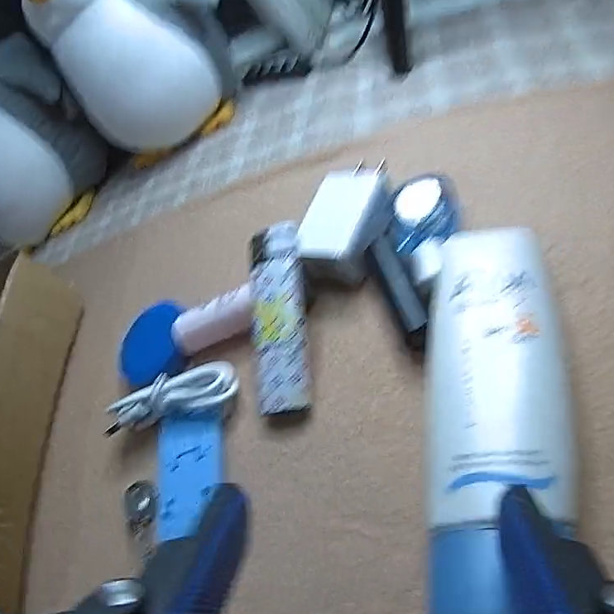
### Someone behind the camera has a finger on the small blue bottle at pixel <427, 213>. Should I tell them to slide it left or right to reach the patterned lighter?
Left.

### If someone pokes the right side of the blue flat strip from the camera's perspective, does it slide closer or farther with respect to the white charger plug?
Farther.

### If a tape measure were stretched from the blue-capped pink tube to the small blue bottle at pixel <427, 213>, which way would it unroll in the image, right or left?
Right.

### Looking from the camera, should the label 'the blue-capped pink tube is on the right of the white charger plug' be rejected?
Yes.

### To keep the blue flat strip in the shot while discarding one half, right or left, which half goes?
Right.

